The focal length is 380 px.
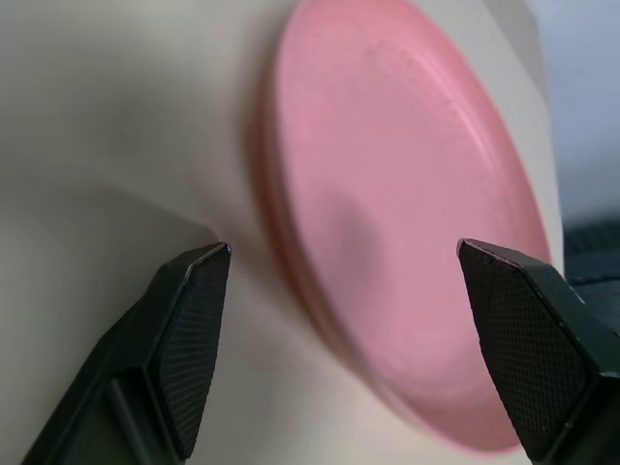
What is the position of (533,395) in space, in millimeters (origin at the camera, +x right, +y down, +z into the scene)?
(42, 30, 69)

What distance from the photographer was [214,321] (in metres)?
0.083

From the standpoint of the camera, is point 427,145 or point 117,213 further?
point 427,145

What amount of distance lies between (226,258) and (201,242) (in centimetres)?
1.0

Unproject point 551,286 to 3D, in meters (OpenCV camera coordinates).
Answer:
(0.045, 0.010, 0.070)

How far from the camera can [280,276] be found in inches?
4.52

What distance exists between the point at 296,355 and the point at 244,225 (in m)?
0.041

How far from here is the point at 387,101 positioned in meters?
0.186

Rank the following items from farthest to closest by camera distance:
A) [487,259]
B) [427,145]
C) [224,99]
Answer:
1. [427,145]
2. [224,99]
3. [487,259]

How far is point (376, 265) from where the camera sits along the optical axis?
0.143 meters

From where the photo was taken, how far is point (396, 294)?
146mm

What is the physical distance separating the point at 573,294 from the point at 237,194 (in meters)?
0.084

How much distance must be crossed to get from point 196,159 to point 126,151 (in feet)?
0.062

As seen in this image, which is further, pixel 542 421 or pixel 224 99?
pixel 224 99

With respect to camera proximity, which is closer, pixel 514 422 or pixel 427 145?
pixel 514 422

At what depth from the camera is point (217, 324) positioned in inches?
3.34

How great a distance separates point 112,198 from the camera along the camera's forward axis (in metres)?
0.089

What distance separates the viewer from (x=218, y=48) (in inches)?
4.92

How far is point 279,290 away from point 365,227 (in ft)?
0.156

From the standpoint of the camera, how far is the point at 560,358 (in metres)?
0.062

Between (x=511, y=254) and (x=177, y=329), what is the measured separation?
7.1 centimetres

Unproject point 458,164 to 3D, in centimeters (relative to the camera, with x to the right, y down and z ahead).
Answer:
(9.0, -4.0, 22.3)

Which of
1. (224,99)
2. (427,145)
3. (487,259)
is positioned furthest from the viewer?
(427,145)
